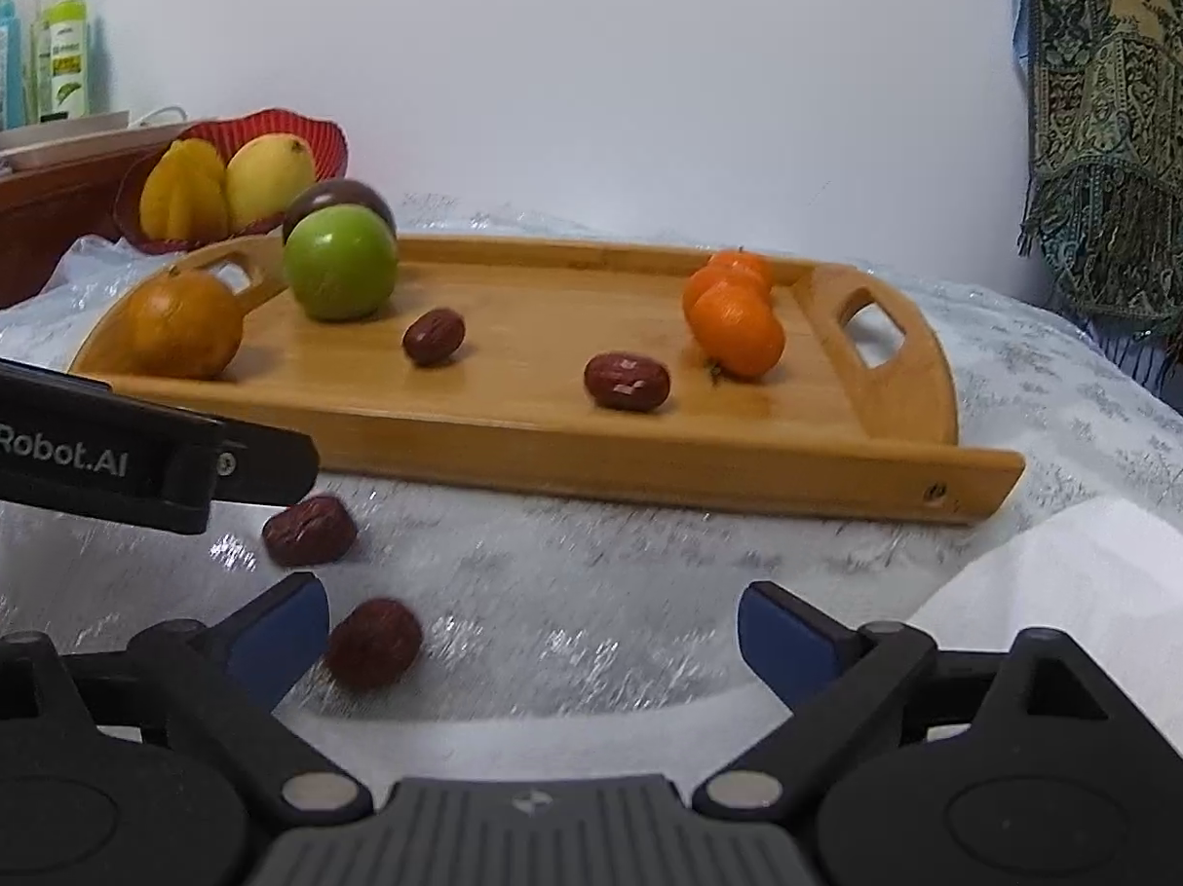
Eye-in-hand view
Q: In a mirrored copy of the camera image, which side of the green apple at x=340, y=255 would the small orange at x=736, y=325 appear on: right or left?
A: left
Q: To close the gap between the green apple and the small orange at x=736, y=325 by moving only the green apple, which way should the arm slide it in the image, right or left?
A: right
